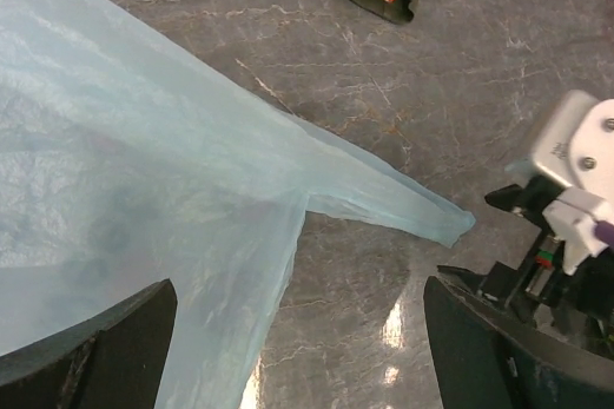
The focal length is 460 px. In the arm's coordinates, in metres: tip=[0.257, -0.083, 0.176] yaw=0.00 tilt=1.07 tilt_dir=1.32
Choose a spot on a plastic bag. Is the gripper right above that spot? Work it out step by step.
Plastic bag: pixel (97, 166)
Where the gripper would land: (201, 295)
Error right in the image ~ -0.064 m
Error up in the image ~ 0.076 m
Image right, in the arm's axes = (cos(yaw), sin(yaw)) = (cos(0.00), sin(0.00)) = (1.000, 0.000)
Image up, in the arm's axes = (-sin(yaw), cos(yaw)) = (0.000, 1.000)
Move = error right * image right + error up * image up = -0.064 * (1.000, 0.000) + 0.076 * (0.000, 1.000) = (-0.064, 0.076) m
New position = tip + move = (0.257, -0.083) + (-0.064, 0.076) = (0.193, -0.007) m
Length of the move = sqrt((-0.064)**2 + 0.076**2) = 0.099 m
Lined up (within 0.02 m)? 0.099 >= 0.02, so no
